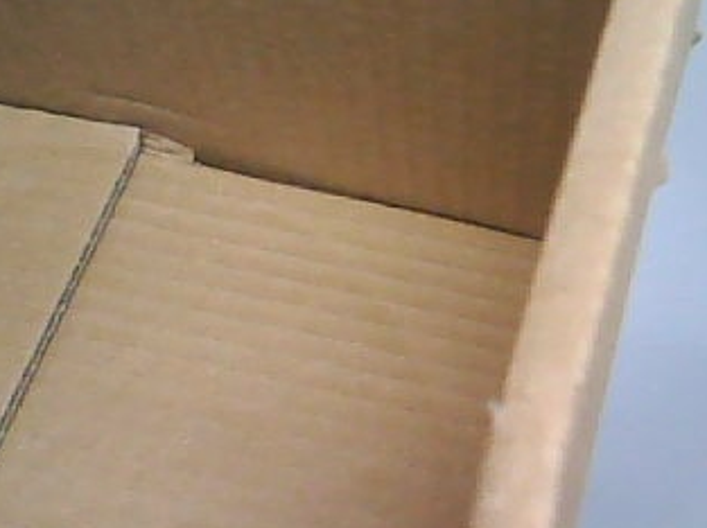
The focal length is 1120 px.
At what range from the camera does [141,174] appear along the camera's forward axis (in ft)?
1.148

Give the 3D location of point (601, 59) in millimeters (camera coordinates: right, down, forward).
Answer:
(26, -21, 115)

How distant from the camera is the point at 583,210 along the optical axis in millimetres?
106

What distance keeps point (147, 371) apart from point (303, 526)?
0.066 meters

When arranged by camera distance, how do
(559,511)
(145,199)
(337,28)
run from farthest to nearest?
(145,199)
(337,28)
(559,511)

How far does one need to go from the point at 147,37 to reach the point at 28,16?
0.035 meters

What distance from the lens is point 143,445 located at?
305mm

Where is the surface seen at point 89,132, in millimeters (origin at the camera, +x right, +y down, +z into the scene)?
(-80, -40, 354)

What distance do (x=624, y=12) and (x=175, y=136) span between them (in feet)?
0.791

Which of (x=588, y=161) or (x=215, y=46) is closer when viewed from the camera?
(x=588, y=161)

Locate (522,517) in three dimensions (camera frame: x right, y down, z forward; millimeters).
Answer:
(14, 22, 93)

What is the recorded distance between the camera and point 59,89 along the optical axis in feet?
1.143

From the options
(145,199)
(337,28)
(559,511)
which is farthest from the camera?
(145,199)

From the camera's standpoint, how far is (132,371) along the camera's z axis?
31.7 cm

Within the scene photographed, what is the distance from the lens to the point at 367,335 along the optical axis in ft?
1.035

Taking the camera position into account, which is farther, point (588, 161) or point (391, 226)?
point (391, 226)

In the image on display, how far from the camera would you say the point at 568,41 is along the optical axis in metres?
0.245

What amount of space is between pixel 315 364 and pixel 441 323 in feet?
0.123

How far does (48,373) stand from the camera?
32.1 cm

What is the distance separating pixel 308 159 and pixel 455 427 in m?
0.093

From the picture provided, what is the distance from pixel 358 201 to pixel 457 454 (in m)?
0.087

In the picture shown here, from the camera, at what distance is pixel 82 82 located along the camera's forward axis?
13.47 inches

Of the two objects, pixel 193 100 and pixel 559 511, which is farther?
pixel 193 100
